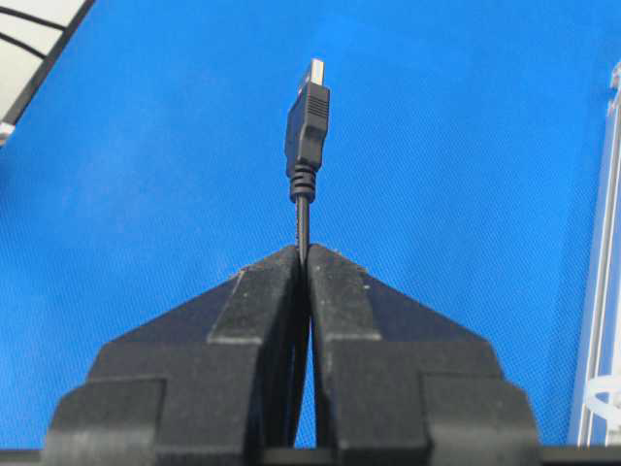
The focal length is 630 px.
[request] Which is nearest the camera out of point (26, 326) and point (427, 434)?
[reply] Point (427, 434).
[request] Is the separation between point (179, 82) and the camera under 600 mm? (yes/no)
[reply] Yes.
[request] Looking at this photo, what's the depth of point (98, 146), in millimetres?
[reply] Approx. 269 mm.
[request] camera to point (45, 93) distance pls
Use millimetres.
[reply] Approx. 281 mm.
[request] If I'm looking through this camera, how far away is point (196, 72), in millimetres?
[reply] Approx. 286 mm.
[request] Quick one: depth of point (104, 282), in millimetres?
[reply] Approx. 242 mm.
